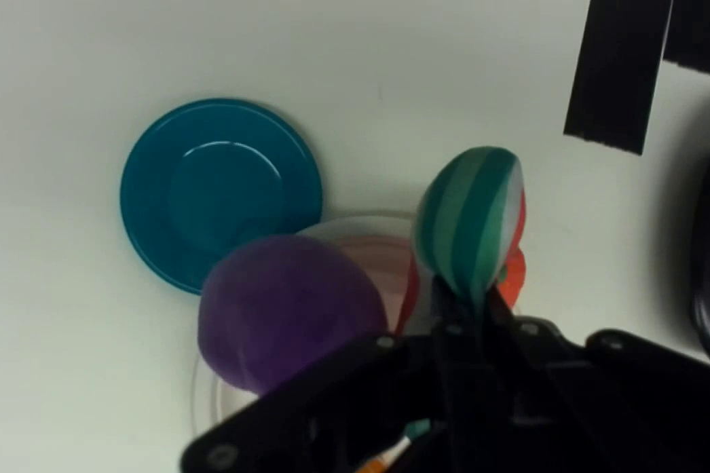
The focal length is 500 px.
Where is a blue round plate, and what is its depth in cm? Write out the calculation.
Position in the image: (203, 182)
Opposite edges: (128, 235), (297, 134)
Span in pixels = sqrt((297 - 128)^2 + (235 - 134)^2) = 197 px
True span ≈ 9.8 cm
Depth = focal length * true span / span in pixels = 500 * 9.8 / 197 = 24.9 cm
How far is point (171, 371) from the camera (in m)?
0.26
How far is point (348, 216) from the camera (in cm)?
27.0
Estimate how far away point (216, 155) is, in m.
0.26
